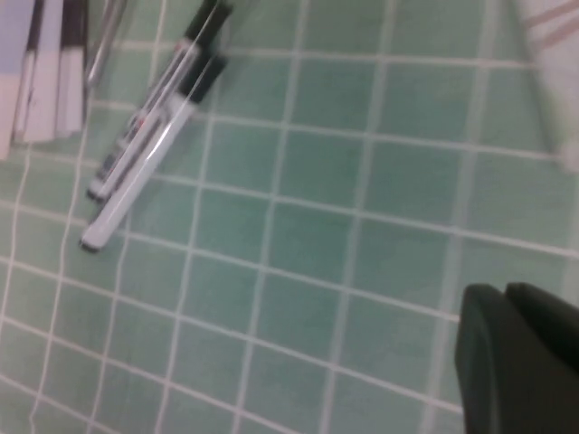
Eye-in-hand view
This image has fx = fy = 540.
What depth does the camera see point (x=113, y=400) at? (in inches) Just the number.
13.4
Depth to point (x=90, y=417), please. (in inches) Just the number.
13.7
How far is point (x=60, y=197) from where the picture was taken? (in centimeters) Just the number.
37.3
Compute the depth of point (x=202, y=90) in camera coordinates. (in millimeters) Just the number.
323
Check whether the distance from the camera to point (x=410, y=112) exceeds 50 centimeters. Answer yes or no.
no
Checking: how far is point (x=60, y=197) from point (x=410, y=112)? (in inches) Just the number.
9.4
